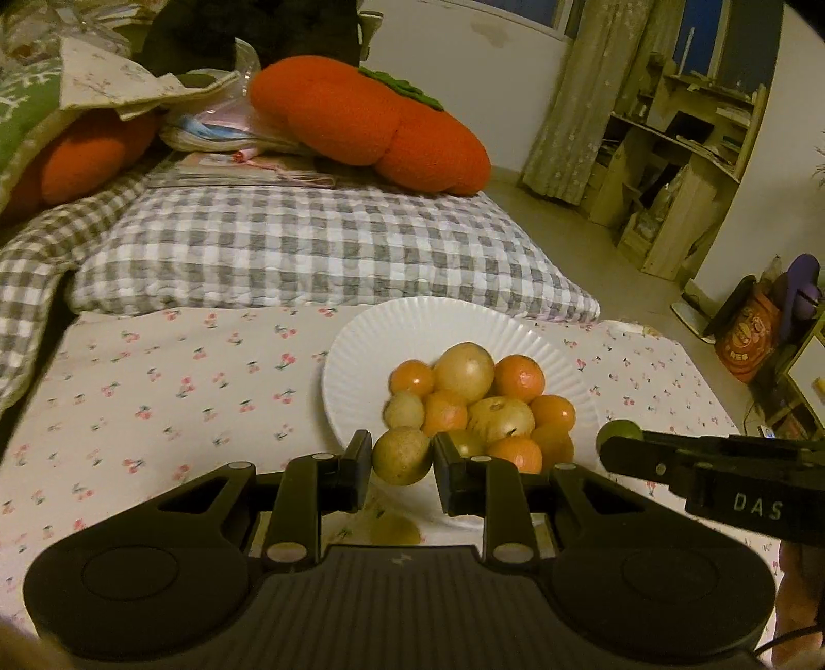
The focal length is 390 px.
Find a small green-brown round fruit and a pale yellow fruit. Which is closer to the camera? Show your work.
Small green-brown round fruit: at (402, 452), depth ≈ 14.3 cm
Pale yellow fruit: at (465, 368), depth ≈ 27.5 cm
Depths: 14.3 < 27.5
Answer: small green-brown round fruit
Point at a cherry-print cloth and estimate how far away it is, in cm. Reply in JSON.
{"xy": [147, 403], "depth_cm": 25.1}
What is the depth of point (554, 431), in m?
0.240
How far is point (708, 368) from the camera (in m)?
1.140
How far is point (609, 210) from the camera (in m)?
2.017
